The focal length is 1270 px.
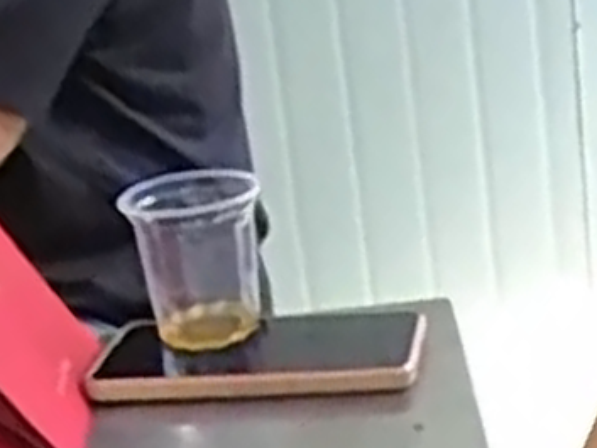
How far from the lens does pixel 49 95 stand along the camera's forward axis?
95.9 cm

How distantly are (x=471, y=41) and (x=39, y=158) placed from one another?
1.612ft

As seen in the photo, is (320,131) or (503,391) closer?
(320,131)

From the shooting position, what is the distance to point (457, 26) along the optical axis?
1.824 ft

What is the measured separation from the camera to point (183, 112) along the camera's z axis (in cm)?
109.2

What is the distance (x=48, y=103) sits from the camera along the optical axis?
95.8 cm

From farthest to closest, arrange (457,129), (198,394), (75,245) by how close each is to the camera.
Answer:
(75,245), (198,394), (457,129)

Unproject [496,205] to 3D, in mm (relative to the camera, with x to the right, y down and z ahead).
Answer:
(92, -9, 587)

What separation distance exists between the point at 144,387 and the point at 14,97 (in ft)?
1.233

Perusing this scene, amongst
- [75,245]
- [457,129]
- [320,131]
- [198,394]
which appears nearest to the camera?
[320,131]

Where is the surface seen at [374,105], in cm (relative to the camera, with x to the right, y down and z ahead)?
(3.2, -5.0, 53.4)

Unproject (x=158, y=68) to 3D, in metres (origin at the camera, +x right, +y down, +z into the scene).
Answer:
(-0.116, -0.129, 1.067)

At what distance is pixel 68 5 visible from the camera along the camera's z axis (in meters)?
0.974

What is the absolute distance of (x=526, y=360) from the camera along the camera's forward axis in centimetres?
60.1

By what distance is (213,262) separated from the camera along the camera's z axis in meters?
0.687

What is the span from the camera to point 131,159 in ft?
3.441

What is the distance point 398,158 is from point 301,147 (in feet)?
0.186

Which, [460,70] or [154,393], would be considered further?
[154,393]

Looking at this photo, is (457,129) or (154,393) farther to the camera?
(154,393)

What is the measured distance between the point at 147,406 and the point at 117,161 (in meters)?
0.444

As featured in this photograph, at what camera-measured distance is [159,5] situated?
106.1cm

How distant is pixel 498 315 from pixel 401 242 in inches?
2.67

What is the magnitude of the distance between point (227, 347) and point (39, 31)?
1.282ft
